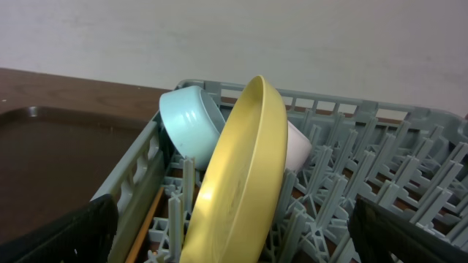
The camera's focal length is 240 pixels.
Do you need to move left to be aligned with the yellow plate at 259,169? Nope
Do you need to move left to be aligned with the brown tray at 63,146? Yep
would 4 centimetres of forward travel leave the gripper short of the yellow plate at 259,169 Nope
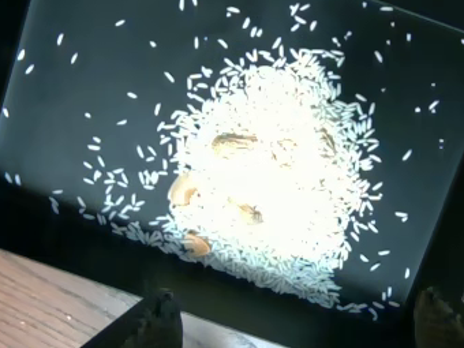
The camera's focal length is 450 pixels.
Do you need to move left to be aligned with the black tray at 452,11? Nope
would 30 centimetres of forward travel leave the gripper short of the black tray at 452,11 Nope
